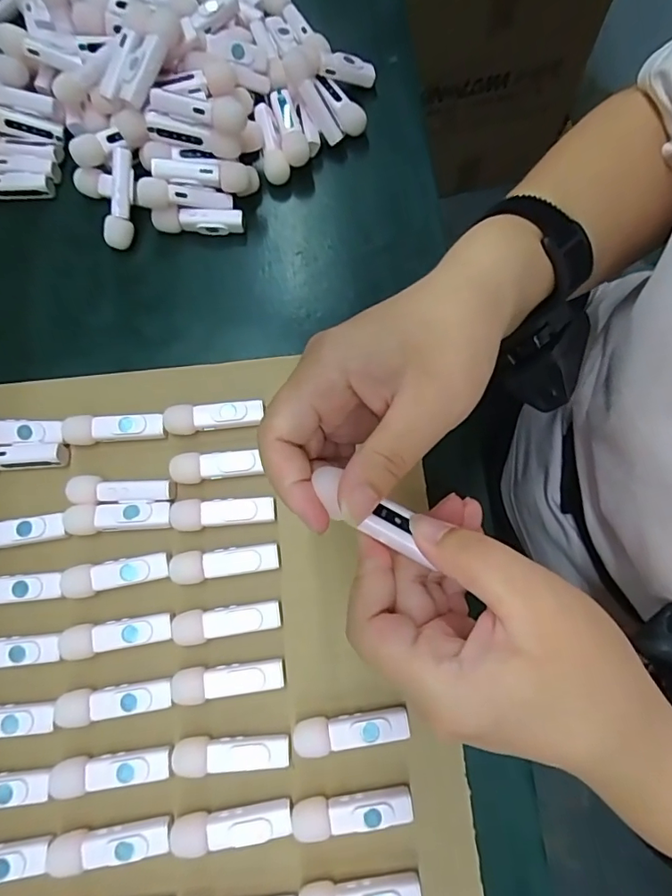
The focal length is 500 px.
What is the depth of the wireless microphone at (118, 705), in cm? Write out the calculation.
Edges: (54, 712), (170, 693)
Actual size across the line of sight: about 6.8 cm
Size in the image = sqrt((170 - 54)^2 + (712 - 693)^2) = 118 px
Depth = focal length * actual size / size in the image = 500 * 6.8 / 118 = 28.8 cm
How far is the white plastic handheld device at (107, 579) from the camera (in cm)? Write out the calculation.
Edges: (60, 585), (168, 567)
Actual size across the line of sight: about 6.7 cm
Size in the image = sqrt((168 - 60)^2 + (585 - 567)^2) = 109 px
Depth = focal length * actual size / size in the image = 500 * 6.7 / 109 = 30.7 cm
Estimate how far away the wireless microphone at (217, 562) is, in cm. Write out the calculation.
Edges: (168, 570), (279, 559)
Actual size across the line of sight: about 6.9 cm
Size in the image = sqrt((279 - 168)^2 + (570 - 559)^2) = 112 px
Depth = focal length * actual size / size in the image = 500 * 6.9 / 112 = 30.8 cm
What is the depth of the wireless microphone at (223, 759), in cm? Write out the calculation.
Edges: (171, 758), (289, 755)
Actual size across the line of sight: about 6.7 cm
Size in the image = sqrt((289 - 171)^2 + (758 - 755)^2) = 118 px
Depth = focal length * actual size / size in the image = 500 * 6.7 / 118 = 28.4 cm
